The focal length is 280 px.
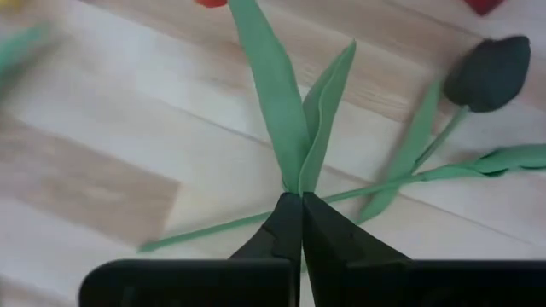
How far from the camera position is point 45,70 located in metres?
0.178

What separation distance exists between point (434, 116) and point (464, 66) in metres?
0.034

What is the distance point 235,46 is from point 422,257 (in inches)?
7.17

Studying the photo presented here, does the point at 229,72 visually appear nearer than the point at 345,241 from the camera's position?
No

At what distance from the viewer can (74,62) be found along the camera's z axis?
17.9cm

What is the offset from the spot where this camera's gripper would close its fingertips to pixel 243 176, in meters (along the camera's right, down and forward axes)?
(-0.030, -0.004, 0.066)

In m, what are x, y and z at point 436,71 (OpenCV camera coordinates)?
(0.110, -0.056, 0.185)

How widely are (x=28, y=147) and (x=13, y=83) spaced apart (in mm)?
43

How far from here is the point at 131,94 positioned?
0.178 m

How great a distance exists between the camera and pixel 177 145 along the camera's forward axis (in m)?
0.176

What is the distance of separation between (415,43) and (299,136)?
127 mm

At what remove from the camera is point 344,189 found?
17.6 centimetres

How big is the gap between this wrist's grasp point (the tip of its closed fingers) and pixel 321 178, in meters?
0.070

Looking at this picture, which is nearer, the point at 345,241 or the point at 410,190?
the point at 345,241

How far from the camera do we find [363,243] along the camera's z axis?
65 mm

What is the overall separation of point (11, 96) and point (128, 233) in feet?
0.381

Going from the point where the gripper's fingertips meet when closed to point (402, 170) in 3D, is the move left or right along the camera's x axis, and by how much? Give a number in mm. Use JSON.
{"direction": "right", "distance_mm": 70}

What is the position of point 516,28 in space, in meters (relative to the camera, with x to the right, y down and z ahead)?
(0.168, -0.087, 0.190)

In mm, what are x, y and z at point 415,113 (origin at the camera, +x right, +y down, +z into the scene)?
(93, -27, 181)

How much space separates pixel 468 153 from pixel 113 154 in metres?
0.230

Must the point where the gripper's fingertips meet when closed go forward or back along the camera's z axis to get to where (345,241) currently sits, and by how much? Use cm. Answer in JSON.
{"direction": "back", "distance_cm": 4.3}

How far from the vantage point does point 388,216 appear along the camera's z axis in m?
0.176

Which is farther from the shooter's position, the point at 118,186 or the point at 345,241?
the point at 118,186

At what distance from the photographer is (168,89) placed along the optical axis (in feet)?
0.587

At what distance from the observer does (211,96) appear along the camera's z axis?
0.179 meters
